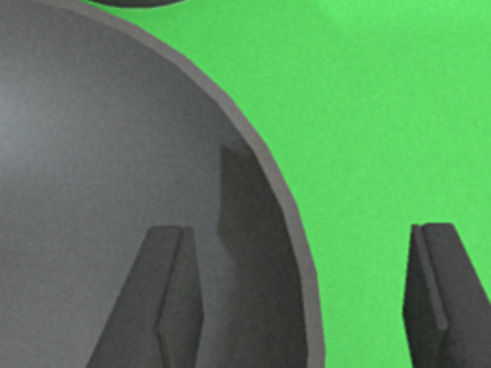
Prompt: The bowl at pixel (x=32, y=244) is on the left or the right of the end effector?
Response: left

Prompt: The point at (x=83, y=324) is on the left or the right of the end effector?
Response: left

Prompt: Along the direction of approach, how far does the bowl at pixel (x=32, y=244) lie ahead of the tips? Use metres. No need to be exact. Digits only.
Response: 0.04

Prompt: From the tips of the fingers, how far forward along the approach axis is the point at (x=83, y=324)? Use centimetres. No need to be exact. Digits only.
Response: 2

